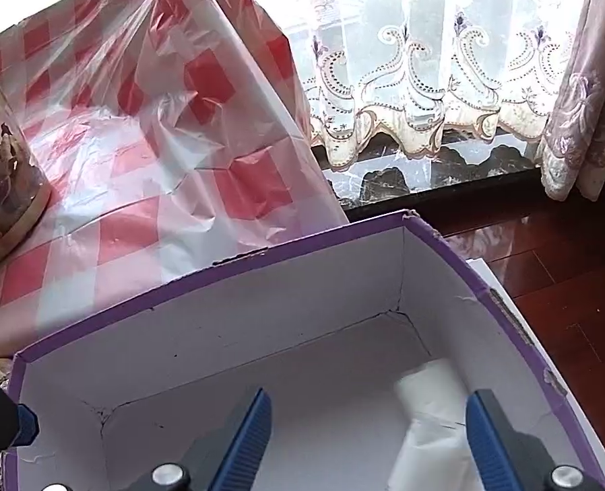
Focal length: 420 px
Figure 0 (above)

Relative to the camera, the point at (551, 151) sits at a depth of 934 millimetres.
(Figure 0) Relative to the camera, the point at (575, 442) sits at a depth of 154 millimetres.
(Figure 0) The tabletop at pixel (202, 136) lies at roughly 339 millimetres from the camera.
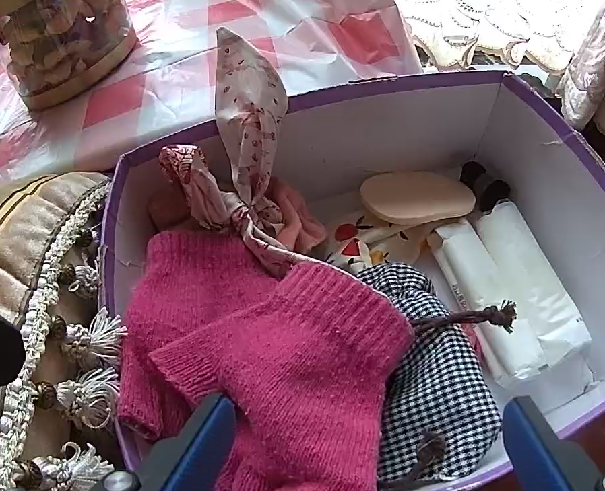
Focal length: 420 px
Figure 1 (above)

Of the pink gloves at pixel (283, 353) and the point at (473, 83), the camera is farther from the point at (473, 83).
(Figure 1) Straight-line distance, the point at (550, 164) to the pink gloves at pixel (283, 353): 242 millimetres.
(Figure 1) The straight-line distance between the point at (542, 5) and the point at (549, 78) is 266 millimetres.
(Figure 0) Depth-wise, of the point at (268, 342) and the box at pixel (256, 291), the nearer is the box at pixel (256, 291).
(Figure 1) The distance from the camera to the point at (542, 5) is 864 millimetres.
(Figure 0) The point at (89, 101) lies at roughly 505 millimetres from the camera.
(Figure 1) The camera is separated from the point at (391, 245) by 319 millimetres.
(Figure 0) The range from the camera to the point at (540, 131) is 1018 millimetres.
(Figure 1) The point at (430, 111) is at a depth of 304 millimetres.
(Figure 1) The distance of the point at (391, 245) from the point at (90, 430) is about 247 millimetres.
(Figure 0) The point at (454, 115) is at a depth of 1036 millimetres.
